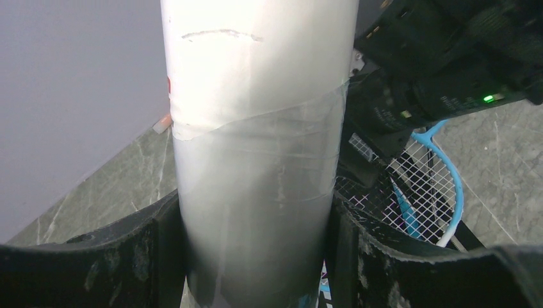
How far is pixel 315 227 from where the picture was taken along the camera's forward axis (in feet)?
0.327

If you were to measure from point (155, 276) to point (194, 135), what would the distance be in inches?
1.87

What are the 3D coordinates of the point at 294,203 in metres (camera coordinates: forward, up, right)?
(0.090, -0.016, 0.008)

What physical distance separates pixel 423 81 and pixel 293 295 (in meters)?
0.163

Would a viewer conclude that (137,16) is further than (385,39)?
Yes

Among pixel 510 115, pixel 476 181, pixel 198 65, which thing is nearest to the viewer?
pixel 198 65

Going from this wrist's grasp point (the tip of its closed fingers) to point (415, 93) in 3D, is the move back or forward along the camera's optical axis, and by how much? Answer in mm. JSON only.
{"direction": "forward", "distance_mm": 50}

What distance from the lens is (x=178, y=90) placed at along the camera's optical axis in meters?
0.086

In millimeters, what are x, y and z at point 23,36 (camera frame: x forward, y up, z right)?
(362, 157, -327)

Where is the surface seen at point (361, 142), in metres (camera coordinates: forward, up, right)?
(0.268, 0.013, 0.088)

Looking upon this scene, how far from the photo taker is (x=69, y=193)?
523 mm

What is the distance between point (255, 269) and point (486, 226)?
13.82 inches

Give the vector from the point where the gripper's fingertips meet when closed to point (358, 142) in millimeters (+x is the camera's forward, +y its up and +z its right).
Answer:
(119, 31, 91)

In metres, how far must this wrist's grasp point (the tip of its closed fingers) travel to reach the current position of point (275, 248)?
0.059

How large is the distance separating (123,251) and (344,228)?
0.224 ft

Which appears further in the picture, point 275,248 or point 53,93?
point 53,93

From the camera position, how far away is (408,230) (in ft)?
1.048

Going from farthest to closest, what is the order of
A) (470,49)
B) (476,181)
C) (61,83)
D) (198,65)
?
1. (61,83)
2. (476,181)
3. (470,49)
4. (198,65)

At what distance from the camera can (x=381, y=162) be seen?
272 mm

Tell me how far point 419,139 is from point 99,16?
0.484 m

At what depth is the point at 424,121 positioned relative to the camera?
21.6 cm

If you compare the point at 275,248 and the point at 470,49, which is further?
the point at 470,49

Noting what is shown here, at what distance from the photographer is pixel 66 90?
42.9cm

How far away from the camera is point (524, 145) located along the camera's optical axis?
1.170ft

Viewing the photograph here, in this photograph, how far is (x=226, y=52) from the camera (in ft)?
0.242

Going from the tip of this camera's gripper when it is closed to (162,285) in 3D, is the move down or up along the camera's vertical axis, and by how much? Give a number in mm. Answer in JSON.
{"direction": "down", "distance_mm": 27}

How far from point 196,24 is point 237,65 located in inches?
0.62
